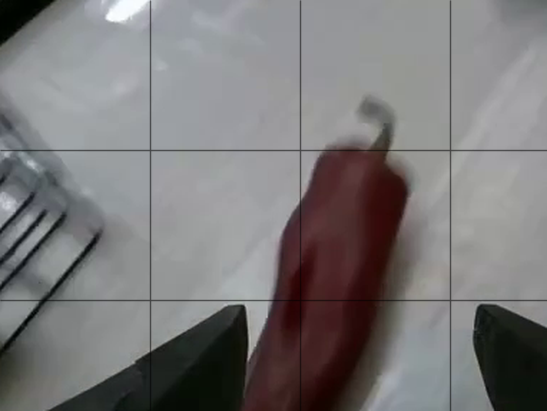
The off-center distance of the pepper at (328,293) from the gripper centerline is 0.007 meters left.
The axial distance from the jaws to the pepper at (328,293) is 0.039 meters.
